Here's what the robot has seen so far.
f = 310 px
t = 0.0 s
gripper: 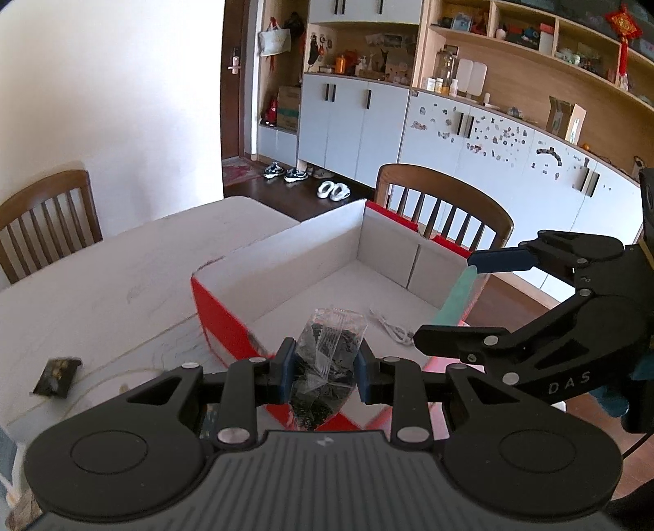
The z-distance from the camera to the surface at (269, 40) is 2078mm.
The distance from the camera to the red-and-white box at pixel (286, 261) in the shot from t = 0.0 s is 376mm.
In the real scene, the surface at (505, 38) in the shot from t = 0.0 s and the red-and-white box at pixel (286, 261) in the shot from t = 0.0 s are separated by 1938mm, point to point.
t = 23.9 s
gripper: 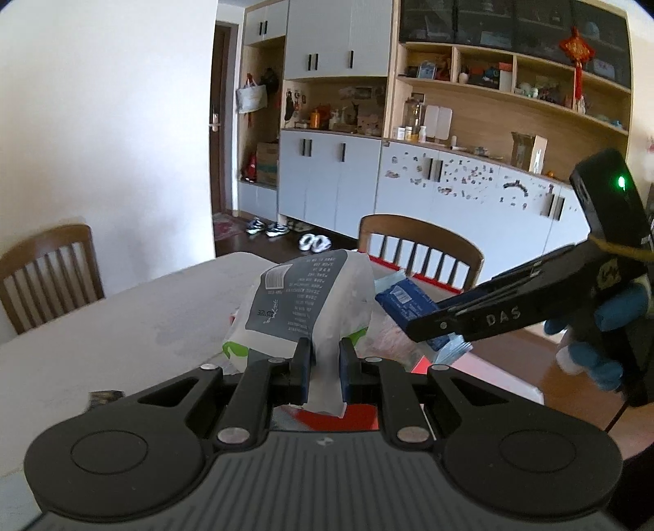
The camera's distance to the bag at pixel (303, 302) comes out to 141mm.
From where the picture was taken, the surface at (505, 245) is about 1694mm away.
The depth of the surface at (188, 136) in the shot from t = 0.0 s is 1003mm.
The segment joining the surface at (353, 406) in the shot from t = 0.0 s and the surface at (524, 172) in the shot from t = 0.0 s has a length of 1712mm.
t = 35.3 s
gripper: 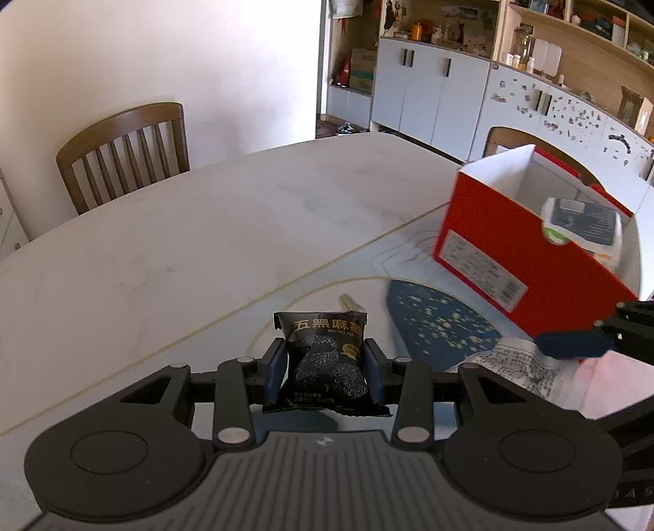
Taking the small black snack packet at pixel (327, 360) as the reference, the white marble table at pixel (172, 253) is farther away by 185mm.
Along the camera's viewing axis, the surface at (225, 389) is 80mm out.
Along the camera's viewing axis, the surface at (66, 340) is 214mm out.
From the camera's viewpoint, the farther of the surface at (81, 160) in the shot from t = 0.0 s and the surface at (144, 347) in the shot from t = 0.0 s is the surface at (81, 160) in the shot from t = 0.0 s.
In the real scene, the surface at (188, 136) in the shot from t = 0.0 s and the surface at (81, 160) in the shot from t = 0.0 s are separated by 427mm, point to point.
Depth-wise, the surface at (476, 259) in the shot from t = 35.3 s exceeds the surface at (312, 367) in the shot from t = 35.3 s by 147mm.
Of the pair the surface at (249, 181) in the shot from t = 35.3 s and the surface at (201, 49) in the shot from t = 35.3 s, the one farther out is the surface at (201, 49) in the shot from t = 35.3 s.
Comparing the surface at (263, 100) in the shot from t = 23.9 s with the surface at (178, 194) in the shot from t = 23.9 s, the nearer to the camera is the surface at (178, 194) in the shot from t = 23.9 s.
